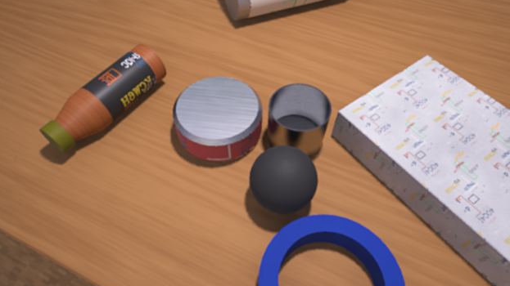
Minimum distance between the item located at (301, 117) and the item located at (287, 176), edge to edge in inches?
0.4 inches

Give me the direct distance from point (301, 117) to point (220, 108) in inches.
3.4 inches

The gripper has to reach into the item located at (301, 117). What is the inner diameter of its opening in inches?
2.1 inches

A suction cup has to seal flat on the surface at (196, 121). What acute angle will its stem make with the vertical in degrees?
0 degrees

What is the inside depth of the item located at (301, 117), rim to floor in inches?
1.7 inches

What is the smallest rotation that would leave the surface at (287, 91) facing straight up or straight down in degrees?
90 degrees

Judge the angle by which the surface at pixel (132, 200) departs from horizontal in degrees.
0 degrees

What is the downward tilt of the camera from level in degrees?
55 degrees

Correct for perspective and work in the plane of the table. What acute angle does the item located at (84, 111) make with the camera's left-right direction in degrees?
55 degrees

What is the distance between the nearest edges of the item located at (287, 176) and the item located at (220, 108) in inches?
1.0 inches

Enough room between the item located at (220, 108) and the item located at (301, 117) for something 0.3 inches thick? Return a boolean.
false

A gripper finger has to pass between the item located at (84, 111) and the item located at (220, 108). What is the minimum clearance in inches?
1.7 inches

